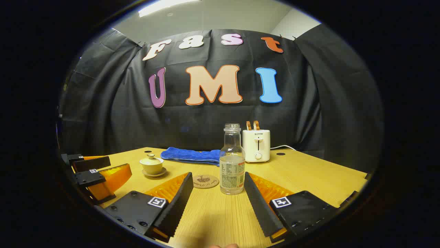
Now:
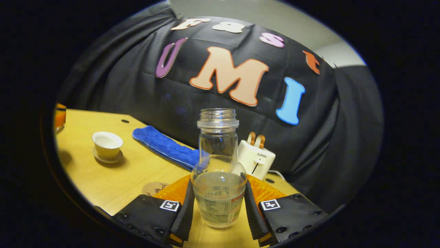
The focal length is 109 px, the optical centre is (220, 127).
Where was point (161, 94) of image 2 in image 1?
[166, 120]
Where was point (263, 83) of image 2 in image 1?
[240, 81]
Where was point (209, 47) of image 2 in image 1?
[186, 68]
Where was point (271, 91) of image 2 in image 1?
[248, 84]
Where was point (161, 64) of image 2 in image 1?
[154, 96]
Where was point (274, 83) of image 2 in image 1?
[249, 77]
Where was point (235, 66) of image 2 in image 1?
[213, 77]
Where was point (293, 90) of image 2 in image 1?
[266, 76]
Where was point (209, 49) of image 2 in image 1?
[187, 70]
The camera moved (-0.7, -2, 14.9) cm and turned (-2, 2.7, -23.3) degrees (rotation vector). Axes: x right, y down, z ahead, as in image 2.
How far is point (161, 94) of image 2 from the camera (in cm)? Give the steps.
Match in image 1: (166, 120)
Lens distortion: too large to triangulate
Estimated depth ≈ 59.9 cm
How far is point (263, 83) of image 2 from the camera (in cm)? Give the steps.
Match in image 1: (240, 81)
Lens distortion: too large to triangulate
Estimated depth ≈ 58.9 cm
